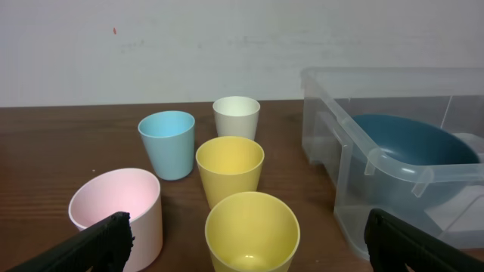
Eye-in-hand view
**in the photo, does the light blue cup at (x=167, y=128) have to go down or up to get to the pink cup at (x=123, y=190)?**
down

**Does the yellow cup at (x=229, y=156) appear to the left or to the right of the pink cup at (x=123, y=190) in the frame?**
right

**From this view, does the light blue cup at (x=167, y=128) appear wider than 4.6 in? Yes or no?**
no

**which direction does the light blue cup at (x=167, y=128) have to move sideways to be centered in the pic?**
right

